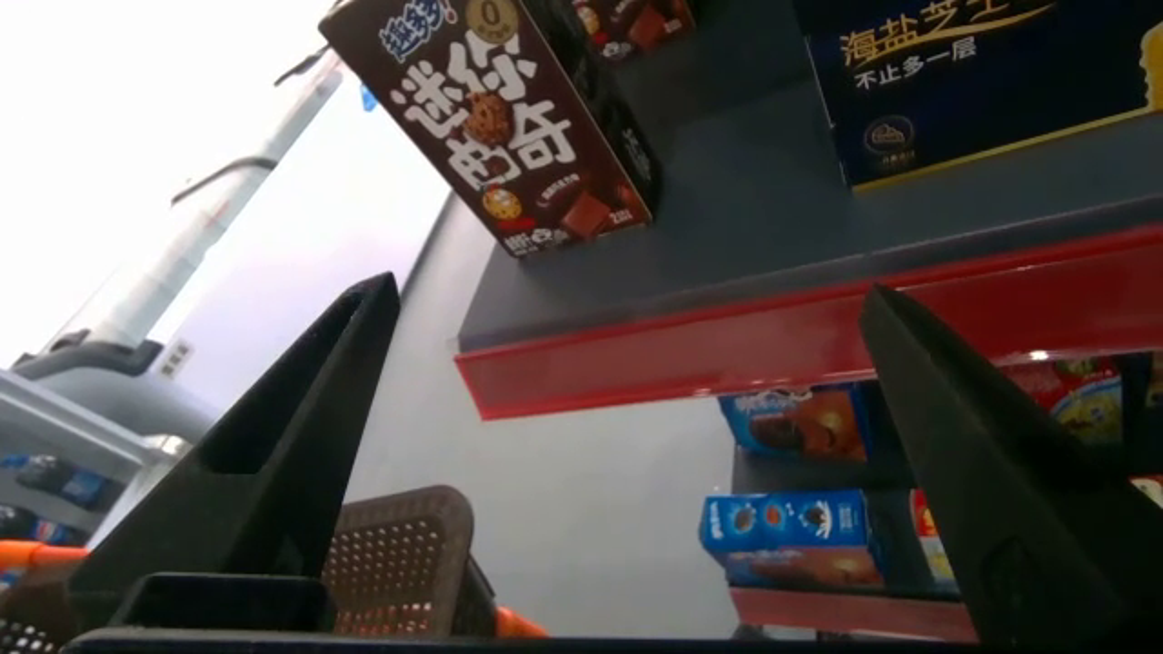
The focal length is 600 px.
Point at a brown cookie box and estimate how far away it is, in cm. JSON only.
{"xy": [478, 69], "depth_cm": 24.4}
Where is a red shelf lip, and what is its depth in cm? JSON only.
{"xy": [1060, 298], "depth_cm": 19.0}
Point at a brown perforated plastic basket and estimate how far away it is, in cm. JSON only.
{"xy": [406, 582], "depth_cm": 35.8}
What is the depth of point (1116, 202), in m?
0.182
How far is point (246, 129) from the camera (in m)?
2.119
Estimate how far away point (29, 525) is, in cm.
130.8
